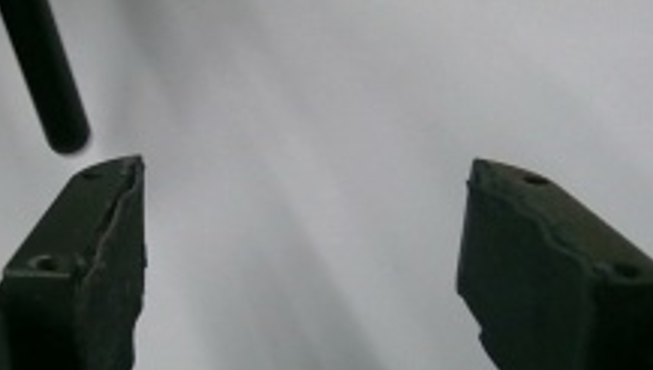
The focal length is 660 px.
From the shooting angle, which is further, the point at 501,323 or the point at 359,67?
the point at 359,67

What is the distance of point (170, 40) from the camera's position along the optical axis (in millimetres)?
212

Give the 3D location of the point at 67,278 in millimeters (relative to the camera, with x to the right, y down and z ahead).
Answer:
(-27, 10, 67)

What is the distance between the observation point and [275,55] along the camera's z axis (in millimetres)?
208

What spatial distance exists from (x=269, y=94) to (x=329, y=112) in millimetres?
20

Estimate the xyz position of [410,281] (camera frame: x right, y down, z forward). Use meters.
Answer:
(0.021, 0.024, 0.171)

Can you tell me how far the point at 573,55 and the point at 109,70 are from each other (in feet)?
0.47

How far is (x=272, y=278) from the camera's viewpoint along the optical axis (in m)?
0.17

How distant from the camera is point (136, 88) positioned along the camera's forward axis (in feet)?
0.67

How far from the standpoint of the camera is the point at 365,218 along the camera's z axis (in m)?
0.18

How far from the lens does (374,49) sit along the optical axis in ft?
0.68

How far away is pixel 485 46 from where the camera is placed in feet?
0.68

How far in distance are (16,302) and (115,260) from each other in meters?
0.02

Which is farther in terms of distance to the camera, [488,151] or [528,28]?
[528,28]

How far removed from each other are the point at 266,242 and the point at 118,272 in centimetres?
9.4

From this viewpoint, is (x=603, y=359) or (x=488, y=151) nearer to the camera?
(x=603, y=359)

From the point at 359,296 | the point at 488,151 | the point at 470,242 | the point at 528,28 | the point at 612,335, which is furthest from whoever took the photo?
the point at 528,28

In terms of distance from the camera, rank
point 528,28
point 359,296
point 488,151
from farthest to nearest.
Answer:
point 528,28 → point 488,151 → point 359,296

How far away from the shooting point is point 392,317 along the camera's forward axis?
167mm

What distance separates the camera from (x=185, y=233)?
0.18 meters

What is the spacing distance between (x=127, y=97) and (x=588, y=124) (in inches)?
5.36

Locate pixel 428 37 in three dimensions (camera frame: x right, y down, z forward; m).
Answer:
(0.031, -0.047, 0.210)
